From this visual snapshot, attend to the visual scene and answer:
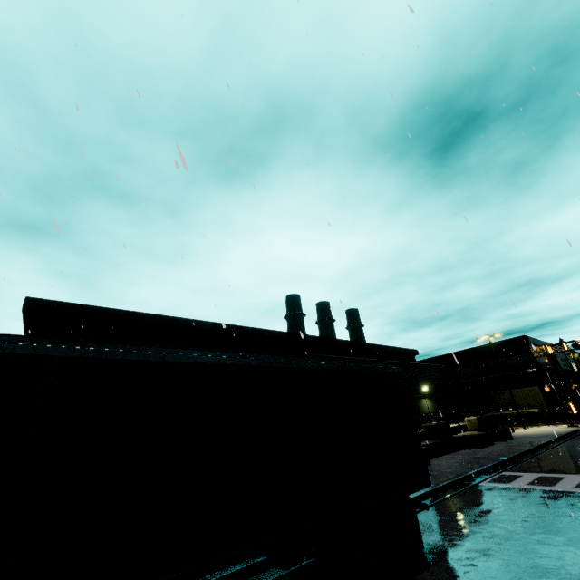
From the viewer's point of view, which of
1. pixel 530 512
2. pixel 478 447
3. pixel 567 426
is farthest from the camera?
pixel 567 426

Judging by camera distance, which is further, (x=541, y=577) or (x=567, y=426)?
(x=567, y=426)

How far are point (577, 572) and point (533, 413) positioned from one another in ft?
128

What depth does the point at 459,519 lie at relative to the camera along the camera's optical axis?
319 inches

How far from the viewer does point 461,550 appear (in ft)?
20.7

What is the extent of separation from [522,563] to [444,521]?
279 cm

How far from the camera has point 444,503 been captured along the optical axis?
966cm

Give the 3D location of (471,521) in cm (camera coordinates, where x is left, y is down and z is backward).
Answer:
(-494, 629, -788)

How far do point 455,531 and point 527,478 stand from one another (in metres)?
7.01

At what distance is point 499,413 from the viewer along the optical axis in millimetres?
36844

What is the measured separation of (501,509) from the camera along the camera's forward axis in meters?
8.52

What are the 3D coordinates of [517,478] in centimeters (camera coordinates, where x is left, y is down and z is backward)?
(-938, 774, -1194)

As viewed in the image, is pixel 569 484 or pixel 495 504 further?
pixel 569 484

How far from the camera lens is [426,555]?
6285 mm

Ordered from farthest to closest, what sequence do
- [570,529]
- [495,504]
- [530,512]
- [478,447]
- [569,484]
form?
[478,447], [569,484], [495,504], [530,512], [570,529]

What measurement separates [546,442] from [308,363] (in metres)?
22.6

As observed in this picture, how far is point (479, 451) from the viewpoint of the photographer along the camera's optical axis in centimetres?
1809

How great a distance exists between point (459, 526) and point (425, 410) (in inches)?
699

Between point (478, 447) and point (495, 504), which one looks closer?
point (495, 504)

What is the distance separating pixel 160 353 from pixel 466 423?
1048 inches

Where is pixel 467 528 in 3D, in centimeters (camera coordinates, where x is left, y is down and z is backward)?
(-454, 612, -743)

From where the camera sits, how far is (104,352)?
12.8 ft

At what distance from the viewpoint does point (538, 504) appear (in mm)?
8648
